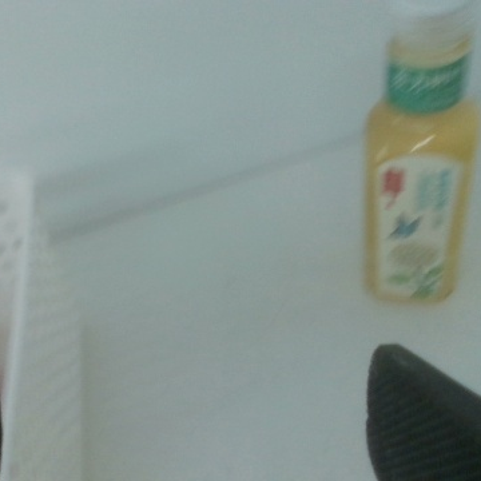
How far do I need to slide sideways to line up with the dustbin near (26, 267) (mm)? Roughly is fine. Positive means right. -81
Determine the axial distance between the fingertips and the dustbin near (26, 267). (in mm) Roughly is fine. 207
